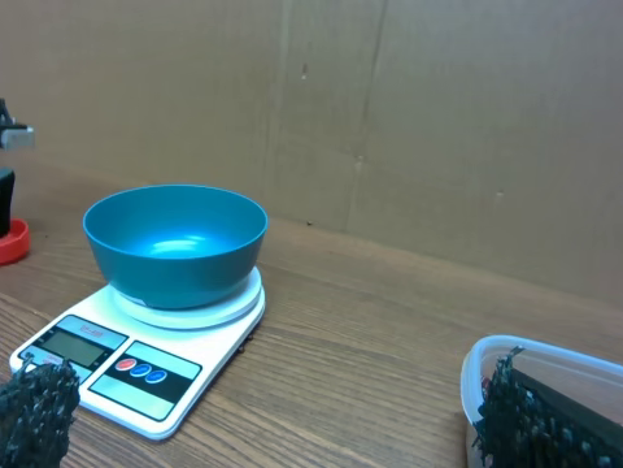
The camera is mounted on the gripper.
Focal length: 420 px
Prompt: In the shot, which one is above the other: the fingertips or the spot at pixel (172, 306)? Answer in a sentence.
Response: The spot at pixel (172, 306) appears above the fingertips in the shot.

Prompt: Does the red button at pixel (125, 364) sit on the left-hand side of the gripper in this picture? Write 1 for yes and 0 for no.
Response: 1

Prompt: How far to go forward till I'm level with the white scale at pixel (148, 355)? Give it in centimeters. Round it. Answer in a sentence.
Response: The forward distance from the fingertips along the gripper's axis to the white scale at pixel (148, 355) is 20cm.

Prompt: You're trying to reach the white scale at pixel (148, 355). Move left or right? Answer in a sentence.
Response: Compared with the jaws, the white scale at pixel (148, 355) is off to the left.

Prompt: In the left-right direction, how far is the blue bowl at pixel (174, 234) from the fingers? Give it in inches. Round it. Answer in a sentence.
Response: To line the gripper up with the blue bowl at pixel (174, 234), it needs to move 5in to the left.

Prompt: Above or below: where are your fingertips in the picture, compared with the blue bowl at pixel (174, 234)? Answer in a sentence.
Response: The fingertips appear below the blue bowl at pixel (174, 234) in the picture.

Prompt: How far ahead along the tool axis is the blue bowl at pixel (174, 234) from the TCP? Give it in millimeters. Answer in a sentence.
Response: The axial distance from the jaws to the blue bowl at pixel (174, 234) is 344mm.

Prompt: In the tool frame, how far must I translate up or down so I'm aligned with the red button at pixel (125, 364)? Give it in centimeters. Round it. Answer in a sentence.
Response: The up/down move of the end effector in its own frame that lines it up with the red button at pixel (125, 364) is 16cm down.

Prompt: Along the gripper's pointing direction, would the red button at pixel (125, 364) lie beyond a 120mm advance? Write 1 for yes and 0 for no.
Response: 1

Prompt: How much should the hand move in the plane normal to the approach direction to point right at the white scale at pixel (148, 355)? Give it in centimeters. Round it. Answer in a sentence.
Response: To line the gripper up with the white scale at pixel (148, 355) in its own frame, it should move 11cm to the left and 16cm down.

